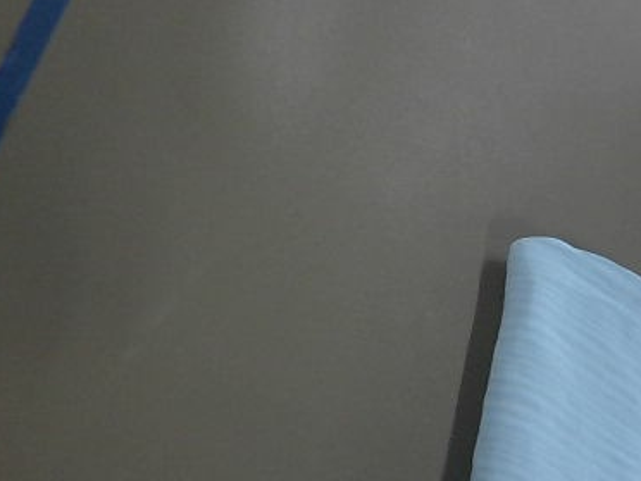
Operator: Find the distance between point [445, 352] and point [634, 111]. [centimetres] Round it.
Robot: About 17 centimetres.
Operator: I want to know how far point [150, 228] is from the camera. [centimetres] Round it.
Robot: Point [150, 228] sits about 28 centimetres away.
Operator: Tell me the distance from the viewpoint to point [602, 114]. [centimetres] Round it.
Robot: Roughly 38 centimetres.
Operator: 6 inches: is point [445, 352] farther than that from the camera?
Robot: yes
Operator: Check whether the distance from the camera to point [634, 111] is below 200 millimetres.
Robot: no
